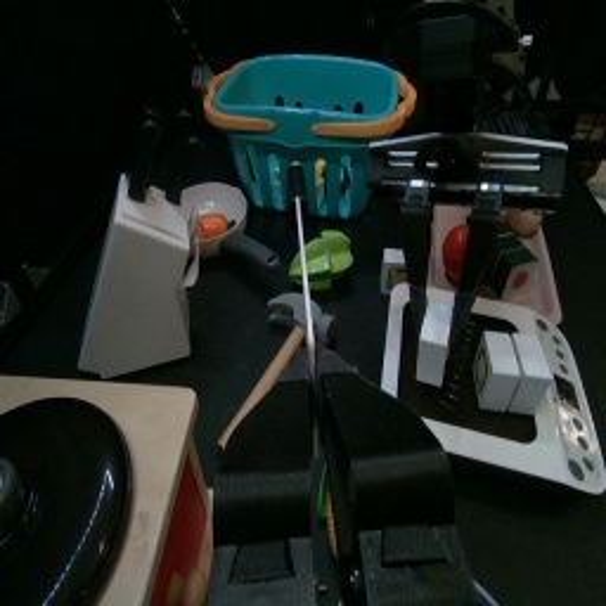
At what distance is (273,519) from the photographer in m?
0.067

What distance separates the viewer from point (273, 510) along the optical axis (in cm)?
6.7
